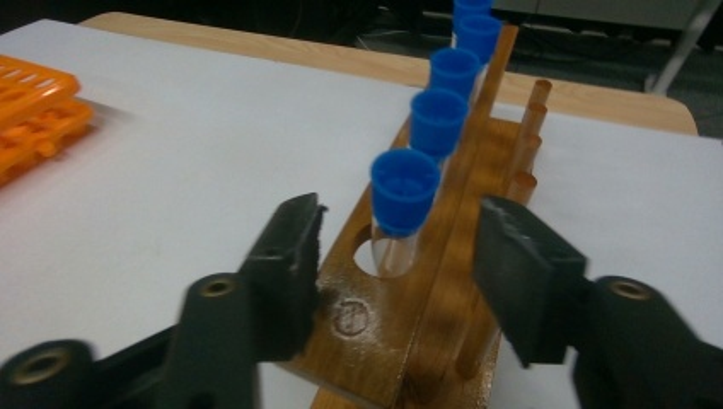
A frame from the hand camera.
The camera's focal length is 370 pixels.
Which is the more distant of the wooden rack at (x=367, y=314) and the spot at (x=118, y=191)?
the spot at (x=118, y=191)

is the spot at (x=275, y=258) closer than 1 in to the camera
nope

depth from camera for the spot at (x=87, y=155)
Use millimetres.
305 mm

